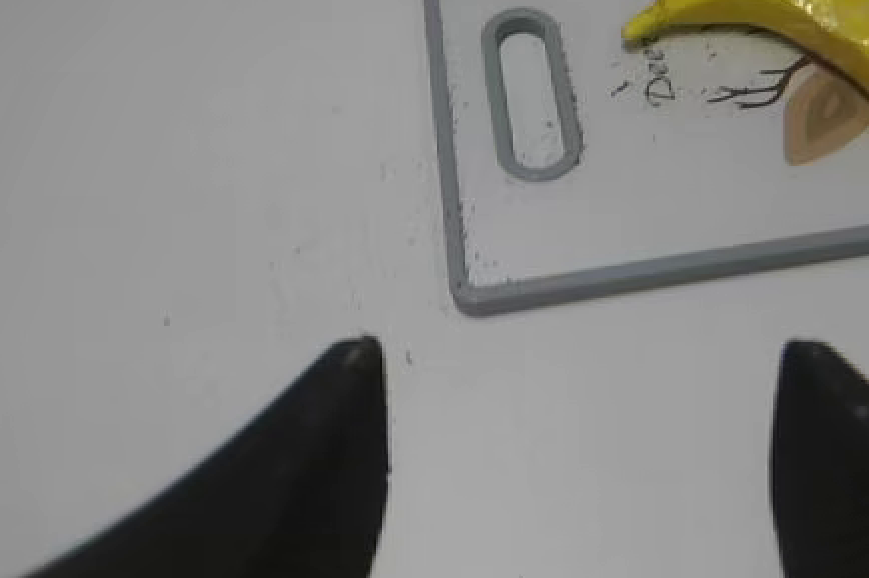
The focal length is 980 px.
The gap between the jaw tips and the cutting board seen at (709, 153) is about 337 mm.
